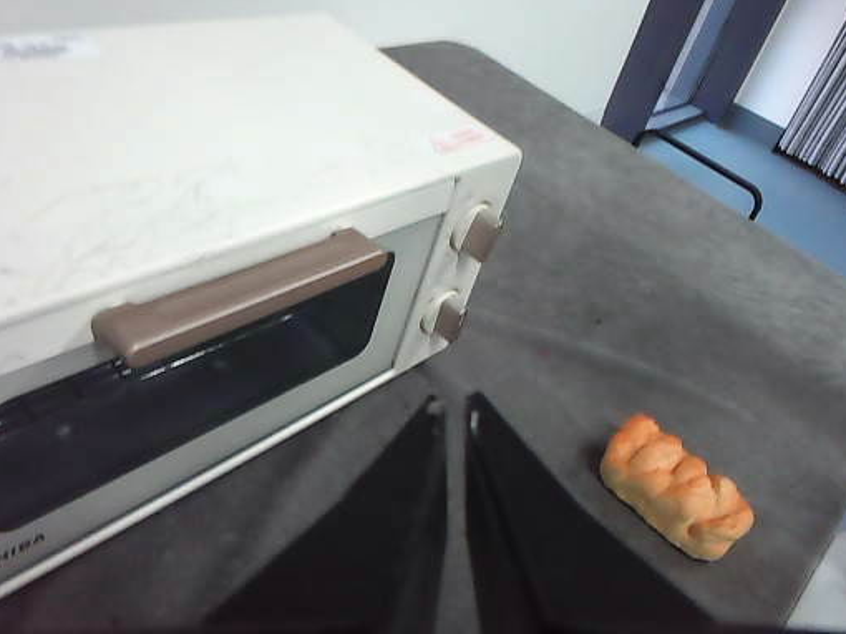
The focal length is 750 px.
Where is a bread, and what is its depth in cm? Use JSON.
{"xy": [697, 508], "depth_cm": 50.4}
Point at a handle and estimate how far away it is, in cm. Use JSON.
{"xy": [158, 327], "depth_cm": 29.4}
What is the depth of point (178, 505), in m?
0.447
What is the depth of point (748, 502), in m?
0.585
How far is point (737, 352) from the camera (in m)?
0.738
